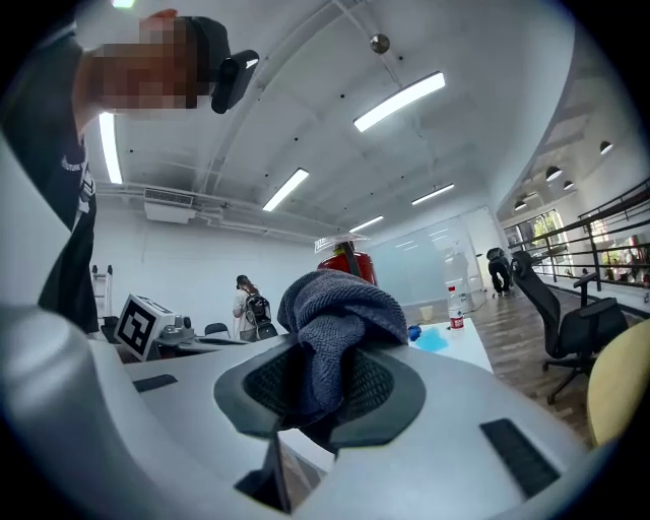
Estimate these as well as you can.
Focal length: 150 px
is the cloth at <340, 326> behind the spot at <453, 163> depth-wise
(Y/N) -> N
Work out whether the spot at <376, 246> or the spot at <192, 216> is the more distant one. -> spot at <376, 246>
What distance is there between the cloth at <340, 326> and the spot at <281, 248> in m? Roughly is fine. Just the number. -> 4.4
